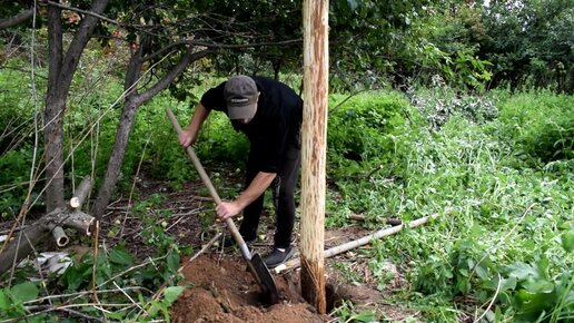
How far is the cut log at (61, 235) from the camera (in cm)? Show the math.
Opposite edges: (54, 228), (65, 245)
Actual span ~ 9.1 cm
Span in the image = sqrt((65 - 54)**2 + (245 - 228)**2) = 20 px
Focal length ~ 510 px
Depth = focal length * actual span / span in the image = 510 * 9.1 / 20 = 232.1 cm
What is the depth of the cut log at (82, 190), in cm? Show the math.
Opposite edges: (91, 177), (73, 207)
Actual span ~ 16.3 cm
Span in the image = sqrt((91 - 73)**2 + (207 - 177)**2) = 35 px
Depth = focal length * actual span / span in the image = 510 * 16.3 / 35 = 237.5 cm
